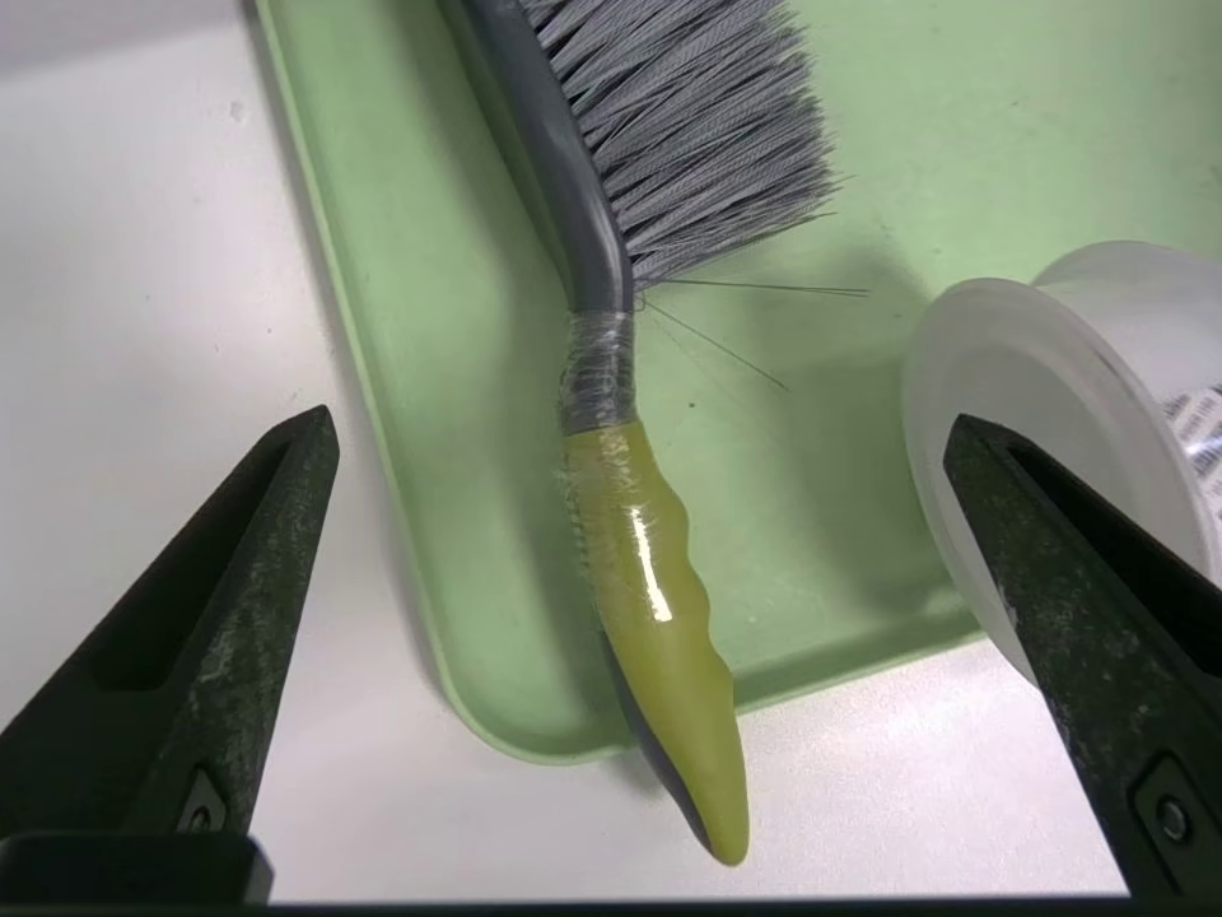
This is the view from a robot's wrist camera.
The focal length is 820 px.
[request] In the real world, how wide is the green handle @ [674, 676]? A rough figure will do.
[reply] It's about 24 millimetres across.
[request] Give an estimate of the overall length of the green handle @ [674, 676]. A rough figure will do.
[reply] 110 millimetres end to end.
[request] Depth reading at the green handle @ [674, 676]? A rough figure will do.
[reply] The depth is 196 millimetres.
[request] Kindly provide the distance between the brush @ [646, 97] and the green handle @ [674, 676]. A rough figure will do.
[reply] roughly 138 millimetres
